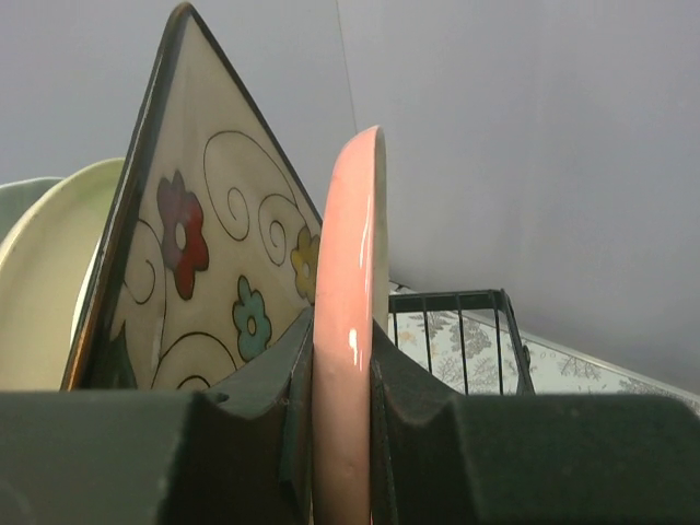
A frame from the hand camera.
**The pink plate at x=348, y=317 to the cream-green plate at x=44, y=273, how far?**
0.111 m

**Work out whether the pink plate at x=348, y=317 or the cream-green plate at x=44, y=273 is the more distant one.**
the cream-green plate

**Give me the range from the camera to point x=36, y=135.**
0.309 m

